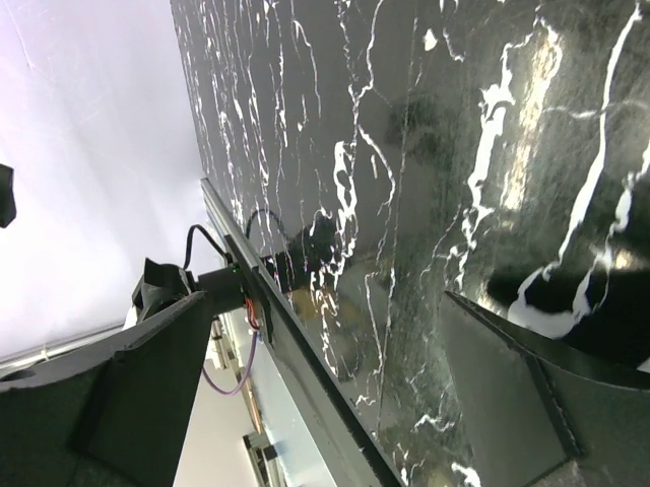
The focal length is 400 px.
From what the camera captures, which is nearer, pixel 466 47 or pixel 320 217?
pixel 466 47

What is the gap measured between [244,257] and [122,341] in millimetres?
482

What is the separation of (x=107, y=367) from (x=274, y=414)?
666mm

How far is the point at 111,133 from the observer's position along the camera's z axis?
2.186 ft

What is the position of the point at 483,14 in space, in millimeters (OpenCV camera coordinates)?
(45, -68, 115)

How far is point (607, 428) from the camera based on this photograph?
0.060 m

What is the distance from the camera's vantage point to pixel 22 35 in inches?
21.97

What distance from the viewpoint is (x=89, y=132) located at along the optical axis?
2.140 feet

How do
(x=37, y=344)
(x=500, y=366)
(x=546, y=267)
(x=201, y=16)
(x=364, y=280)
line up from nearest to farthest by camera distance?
(x=500, y=366) < (x=546, y=267) < (x=364, y=280) < (x=201, y=16) < (x=37, y=344)

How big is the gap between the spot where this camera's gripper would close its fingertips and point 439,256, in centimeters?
5.2

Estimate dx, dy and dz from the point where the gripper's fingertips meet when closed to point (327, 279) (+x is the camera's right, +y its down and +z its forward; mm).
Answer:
(1, 4, 141)

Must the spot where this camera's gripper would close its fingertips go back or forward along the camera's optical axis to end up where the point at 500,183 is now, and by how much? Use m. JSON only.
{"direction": "back", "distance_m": 0.024}

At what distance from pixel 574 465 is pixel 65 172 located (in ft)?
2.591

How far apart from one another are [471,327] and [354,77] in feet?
0.421

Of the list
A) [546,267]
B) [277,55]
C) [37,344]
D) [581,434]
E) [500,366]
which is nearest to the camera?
[581,434]

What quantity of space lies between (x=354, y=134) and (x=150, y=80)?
1.934ft

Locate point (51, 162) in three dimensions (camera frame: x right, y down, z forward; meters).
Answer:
(-0.459, -0.141, 0.650)

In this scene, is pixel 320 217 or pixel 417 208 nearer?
pixel 417 208

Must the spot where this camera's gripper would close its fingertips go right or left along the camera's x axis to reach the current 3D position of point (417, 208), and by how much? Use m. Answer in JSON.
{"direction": "right", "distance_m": 0.039}

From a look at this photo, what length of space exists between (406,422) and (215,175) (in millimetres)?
490

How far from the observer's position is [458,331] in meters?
0.127

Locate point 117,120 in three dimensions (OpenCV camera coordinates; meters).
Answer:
(-0.355, -0.214, 0.661)

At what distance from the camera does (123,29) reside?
0.603 m

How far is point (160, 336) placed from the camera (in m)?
0.103

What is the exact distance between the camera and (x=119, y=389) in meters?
0.083

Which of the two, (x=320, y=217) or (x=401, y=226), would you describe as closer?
(x=401, y=226)

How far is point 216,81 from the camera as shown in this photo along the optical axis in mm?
448
